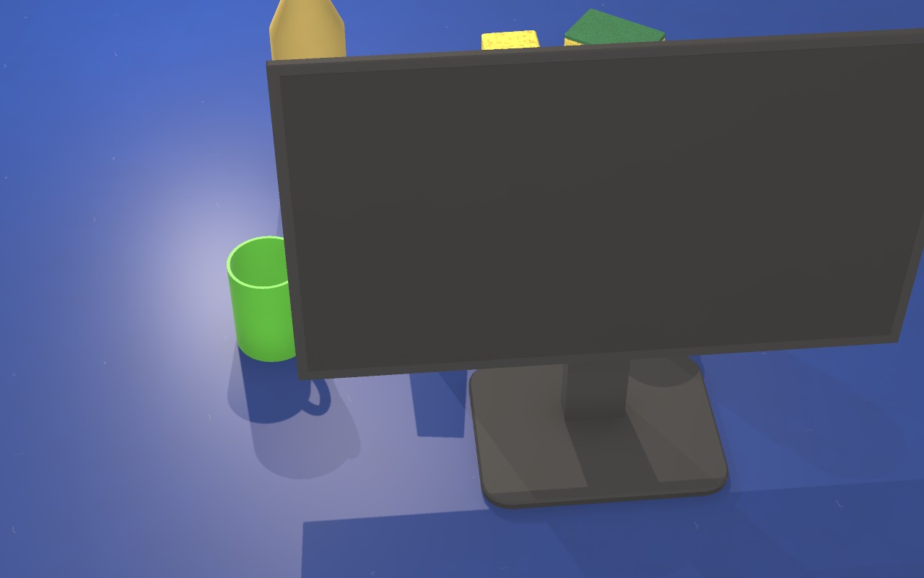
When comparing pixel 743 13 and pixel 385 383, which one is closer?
pixel 385 383

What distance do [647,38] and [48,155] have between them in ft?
2.288

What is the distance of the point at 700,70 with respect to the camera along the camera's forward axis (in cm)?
114.2

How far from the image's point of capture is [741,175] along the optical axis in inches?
47.85

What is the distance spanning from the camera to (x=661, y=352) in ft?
4.411

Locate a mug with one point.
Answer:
(261, 305)

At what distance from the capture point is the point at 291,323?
1453mm

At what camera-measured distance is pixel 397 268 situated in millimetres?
1250

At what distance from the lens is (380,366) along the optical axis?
1.325 meters

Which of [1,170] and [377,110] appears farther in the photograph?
[1,170]

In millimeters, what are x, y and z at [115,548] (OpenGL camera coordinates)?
(-295, -220, -1316)

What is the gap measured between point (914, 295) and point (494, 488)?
1.624 ft

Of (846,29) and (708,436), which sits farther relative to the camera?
(846,29)

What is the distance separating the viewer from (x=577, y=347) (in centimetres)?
133.1

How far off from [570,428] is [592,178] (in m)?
0.291

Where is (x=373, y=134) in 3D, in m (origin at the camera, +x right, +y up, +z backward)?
(-0.066, 0.116, -1.156)

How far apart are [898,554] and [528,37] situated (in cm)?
78.0

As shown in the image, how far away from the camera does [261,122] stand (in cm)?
175.4
